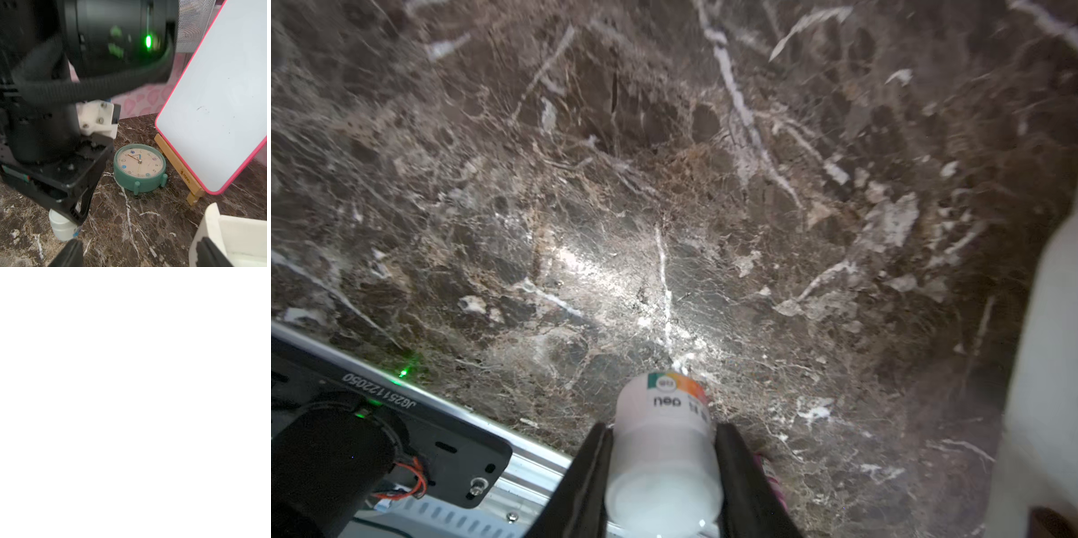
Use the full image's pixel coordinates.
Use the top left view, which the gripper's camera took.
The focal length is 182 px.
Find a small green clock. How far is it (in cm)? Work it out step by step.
Pixel: (140, 166)
Edge pixels: (113, 175), (165, 160)
Size in pixels = √((165 - 113)² + (175 - 160)²) = 54 px
True size ≈ 12.7 cm
Distance = focal length × true size / size in pixels = 182 × 12.7 / 54 = 42.8 cm
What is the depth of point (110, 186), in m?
0.41
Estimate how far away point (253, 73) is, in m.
0.33
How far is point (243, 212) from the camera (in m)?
0.39
